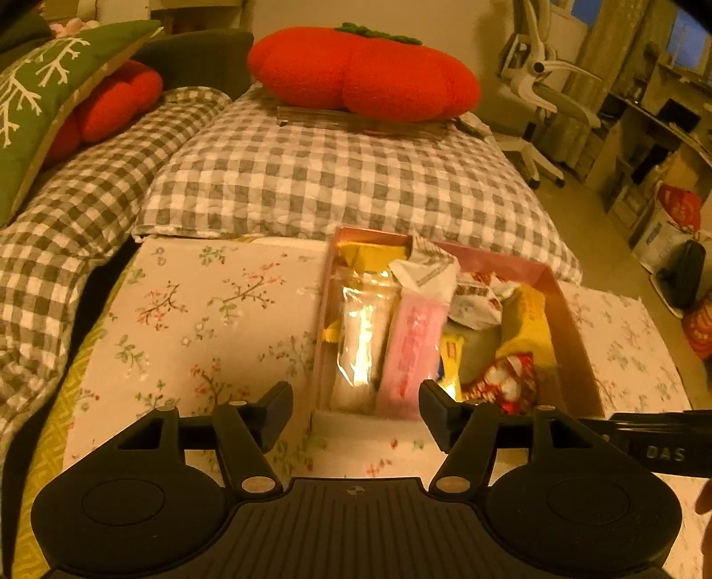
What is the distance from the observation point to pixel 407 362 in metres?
0.225

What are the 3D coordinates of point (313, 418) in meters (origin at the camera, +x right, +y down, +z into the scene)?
(-0.029, 0.073, 0.211)

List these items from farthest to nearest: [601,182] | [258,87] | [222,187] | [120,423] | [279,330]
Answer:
[601,182]
[258,87]
[222,187]
[279,330]
[120,423]

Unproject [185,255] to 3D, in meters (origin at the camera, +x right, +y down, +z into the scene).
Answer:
(-0.183, -0.056, 0.318)

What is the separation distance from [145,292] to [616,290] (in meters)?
1.505

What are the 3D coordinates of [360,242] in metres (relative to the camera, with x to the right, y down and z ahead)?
(0.004, -0.067, 0.337)

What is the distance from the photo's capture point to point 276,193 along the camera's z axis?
13.14 inches

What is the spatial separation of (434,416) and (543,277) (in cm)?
31.7

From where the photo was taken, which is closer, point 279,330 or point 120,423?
point 120,423

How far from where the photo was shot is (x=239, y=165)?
32.8 centimetres

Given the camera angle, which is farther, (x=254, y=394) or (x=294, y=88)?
(x=294, y=88)

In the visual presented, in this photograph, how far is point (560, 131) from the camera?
163.8 centimetres

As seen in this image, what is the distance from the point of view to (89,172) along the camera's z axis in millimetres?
295

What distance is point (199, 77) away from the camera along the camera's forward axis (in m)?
0.500

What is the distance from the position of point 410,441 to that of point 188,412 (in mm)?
175

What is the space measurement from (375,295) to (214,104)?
21.28 inches

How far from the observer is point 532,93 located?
110.1 cm

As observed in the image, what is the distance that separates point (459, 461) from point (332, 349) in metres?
0.211

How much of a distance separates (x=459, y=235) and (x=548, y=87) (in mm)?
1435

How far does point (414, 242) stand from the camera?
1.027ft

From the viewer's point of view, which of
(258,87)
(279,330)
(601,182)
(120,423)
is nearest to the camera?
(120,423)

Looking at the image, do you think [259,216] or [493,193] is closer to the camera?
[259,216]

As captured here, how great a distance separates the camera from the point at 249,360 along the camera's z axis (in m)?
0.264
